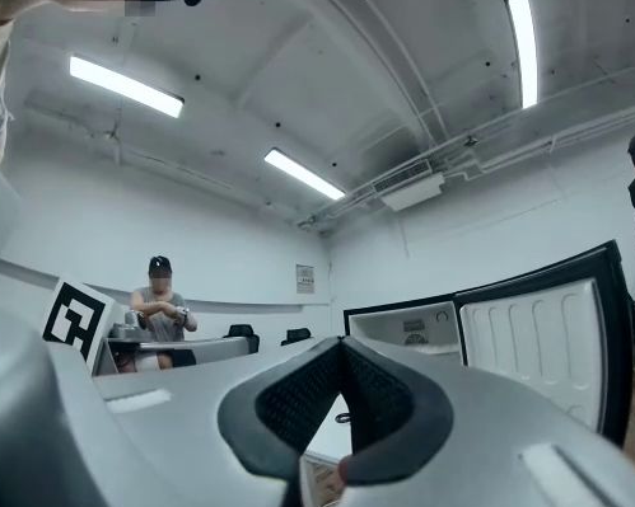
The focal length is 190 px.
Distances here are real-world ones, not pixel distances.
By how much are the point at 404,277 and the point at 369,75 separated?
275.1 cm

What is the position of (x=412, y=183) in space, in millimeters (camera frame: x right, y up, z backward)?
(1325, 993, -2390)

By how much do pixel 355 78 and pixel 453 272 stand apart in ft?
9.032

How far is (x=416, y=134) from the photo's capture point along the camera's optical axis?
6.809 ft

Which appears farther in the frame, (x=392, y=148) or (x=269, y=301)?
(x=269, y=301)

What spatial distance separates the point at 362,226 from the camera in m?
3.658

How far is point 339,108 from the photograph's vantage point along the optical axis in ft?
6.314

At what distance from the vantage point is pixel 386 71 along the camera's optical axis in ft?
4.543

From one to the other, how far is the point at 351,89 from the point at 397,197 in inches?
63.48

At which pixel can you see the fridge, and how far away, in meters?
[405,327], 0.725 meters

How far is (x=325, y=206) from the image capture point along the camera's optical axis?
3119 mm

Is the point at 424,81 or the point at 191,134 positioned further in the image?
the point at 191,134

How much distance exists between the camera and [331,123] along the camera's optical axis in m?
2.121

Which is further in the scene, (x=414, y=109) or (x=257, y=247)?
(x=257, y=247)

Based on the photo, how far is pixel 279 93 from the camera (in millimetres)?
1711

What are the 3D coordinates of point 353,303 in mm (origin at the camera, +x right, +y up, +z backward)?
(654, -937, -3504)

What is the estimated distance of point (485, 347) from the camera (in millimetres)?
313

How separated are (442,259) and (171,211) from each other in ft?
12.719
